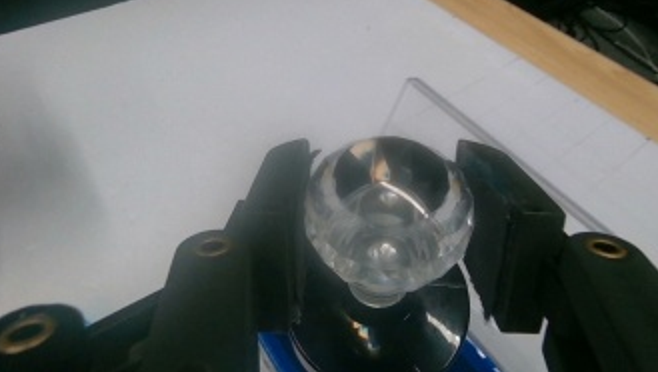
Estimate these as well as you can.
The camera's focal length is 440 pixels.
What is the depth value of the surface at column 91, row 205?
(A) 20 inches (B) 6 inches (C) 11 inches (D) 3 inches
C
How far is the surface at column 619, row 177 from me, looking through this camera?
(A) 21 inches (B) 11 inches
B
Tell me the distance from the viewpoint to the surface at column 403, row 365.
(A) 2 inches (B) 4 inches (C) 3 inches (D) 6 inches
B
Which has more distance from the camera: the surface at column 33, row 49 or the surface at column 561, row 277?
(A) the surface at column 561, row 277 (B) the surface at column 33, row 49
B
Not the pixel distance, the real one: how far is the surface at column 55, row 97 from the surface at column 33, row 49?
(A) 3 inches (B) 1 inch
A
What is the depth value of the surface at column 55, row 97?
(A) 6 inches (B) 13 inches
B
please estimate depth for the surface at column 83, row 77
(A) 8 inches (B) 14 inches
B
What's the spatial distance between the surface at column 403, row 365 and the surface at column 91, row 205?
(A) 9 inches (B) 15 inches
A
